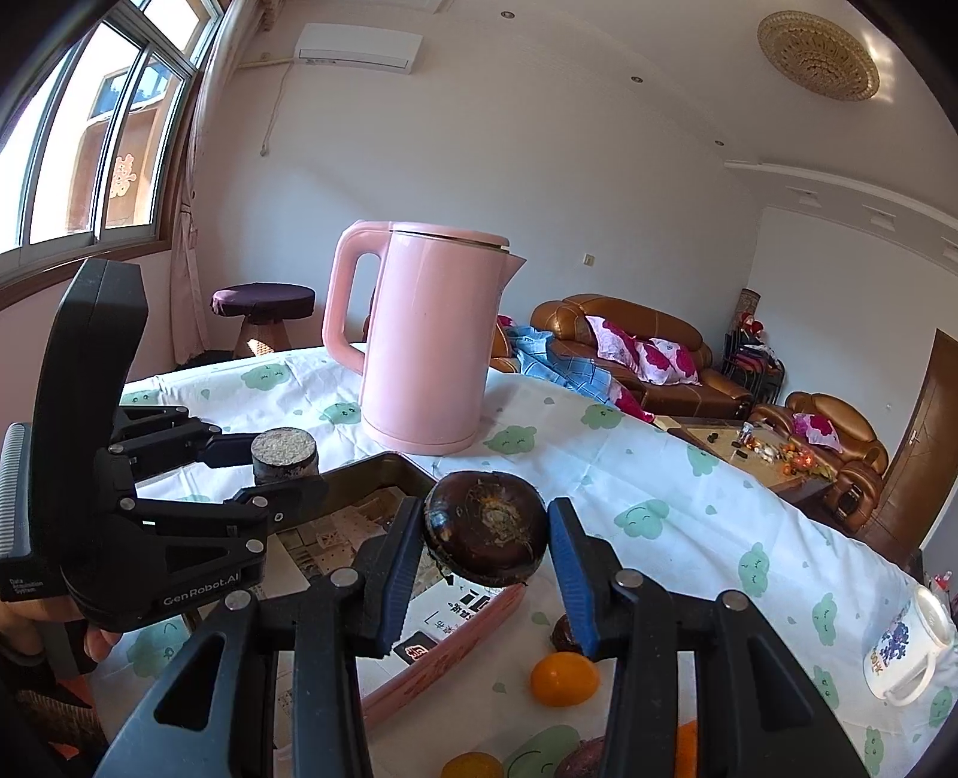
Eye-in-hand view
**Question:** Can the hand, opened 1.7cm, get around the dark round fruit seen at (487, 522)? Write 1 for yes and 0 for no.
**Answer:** 0

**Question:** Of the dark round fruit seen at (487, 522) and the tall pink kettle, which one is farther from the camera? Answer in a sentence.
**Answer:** The farther one is the tall pink kettle.

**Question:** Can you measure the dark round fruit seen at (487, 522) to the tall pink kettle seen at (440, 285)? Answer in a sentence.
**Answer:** It comes to 25.8cm.

